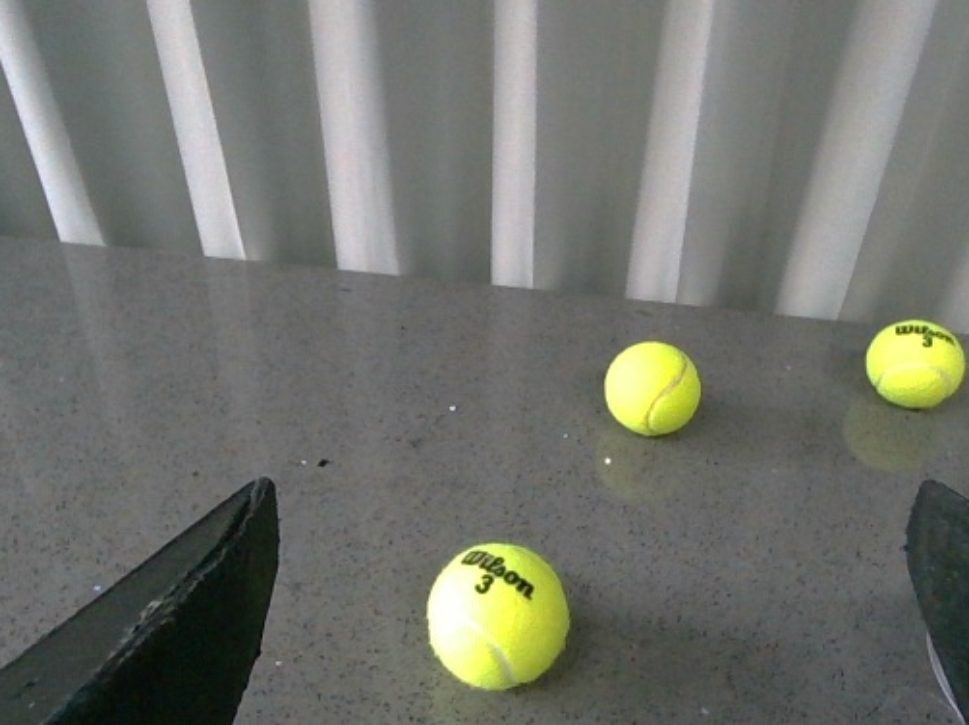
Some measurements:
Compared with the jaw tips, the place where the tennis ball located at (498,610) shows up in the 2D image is lower.
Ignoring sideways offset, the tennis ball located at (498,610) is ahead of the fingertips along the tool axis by 16.4cm.
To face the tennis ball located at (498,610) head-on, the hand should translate 1.7cm left and 20.5cm down.
